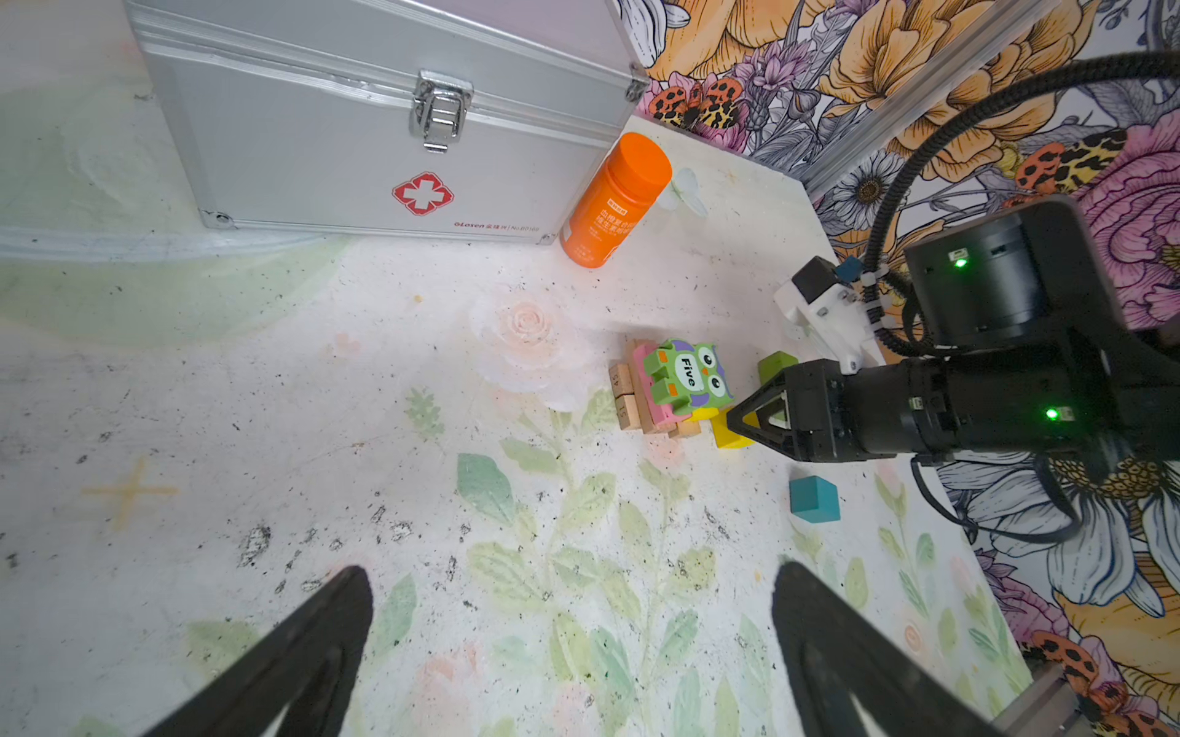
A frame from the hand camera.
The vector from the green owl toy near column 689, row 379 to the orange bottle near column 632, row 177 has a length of 0.15 meters.
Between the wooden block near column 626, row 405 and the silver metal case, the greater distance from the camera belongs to the wooden block.
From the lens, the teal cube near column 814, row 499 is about 0.38 meters away.
